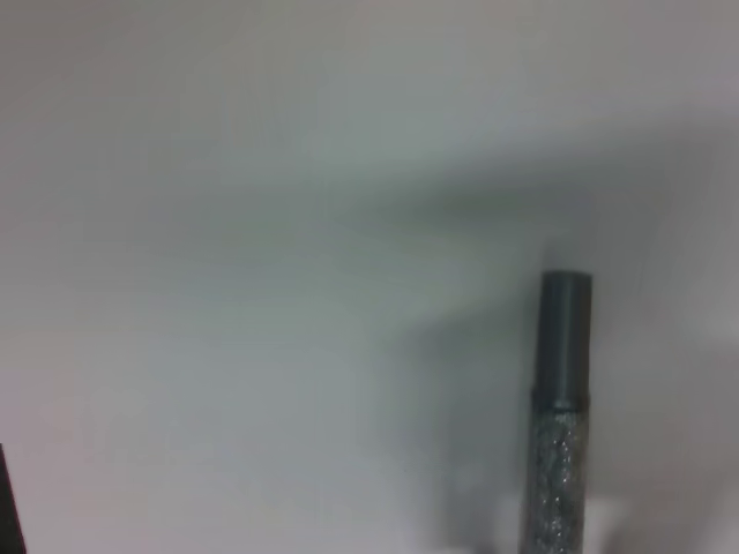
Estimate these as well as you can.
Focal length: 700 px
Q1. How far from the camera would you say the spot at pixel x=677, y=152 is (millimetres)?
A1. 169 mm.

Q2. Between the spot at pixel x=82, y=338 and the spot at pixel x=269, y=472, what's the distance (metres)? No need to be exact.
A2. 0.06 m.

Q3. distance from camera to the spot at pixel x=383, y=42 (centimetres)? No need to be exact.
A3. 17 cm.

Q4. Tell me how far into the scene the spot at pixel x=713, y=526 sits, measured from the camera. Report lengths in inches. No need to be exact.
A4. 7 in.

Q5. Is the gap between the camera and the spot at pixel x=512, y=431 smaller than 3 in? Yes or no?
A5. No.

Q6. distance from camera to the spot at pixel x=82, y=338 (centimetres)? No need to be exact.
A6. 19 cm.

